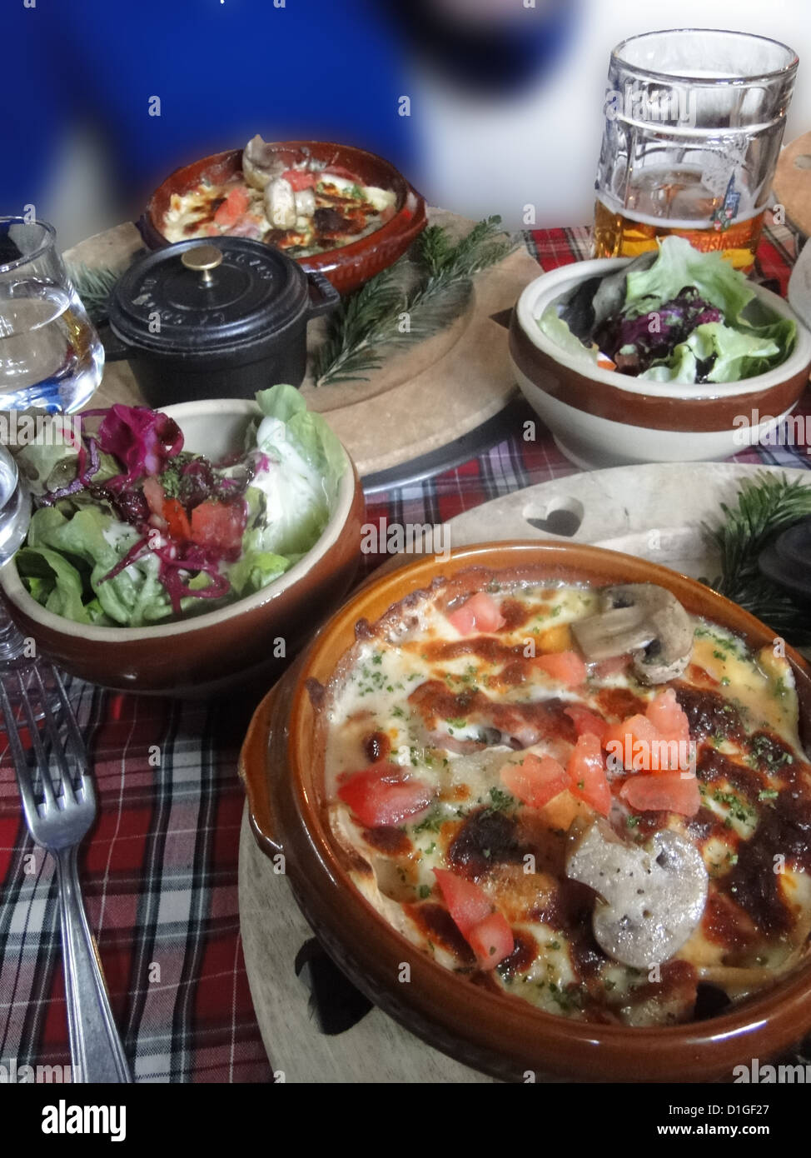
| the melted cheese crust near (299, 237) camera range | 0.750 m |
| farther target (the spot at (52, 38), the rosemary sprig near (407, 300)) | The spot at (52, 38) |
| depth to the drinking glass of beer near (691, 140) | 0.627 m |
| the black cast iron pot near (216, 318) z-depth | 0.571 m |
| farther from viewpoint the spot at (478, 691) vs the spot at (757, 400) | The spot at (757, 400) |
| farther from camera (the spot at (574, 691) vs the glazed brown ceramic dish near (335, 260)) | The glazed brown ceramic dish near (335, 260) |
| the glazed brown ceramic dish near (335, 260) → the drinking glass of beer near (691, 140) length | 0.210 m |
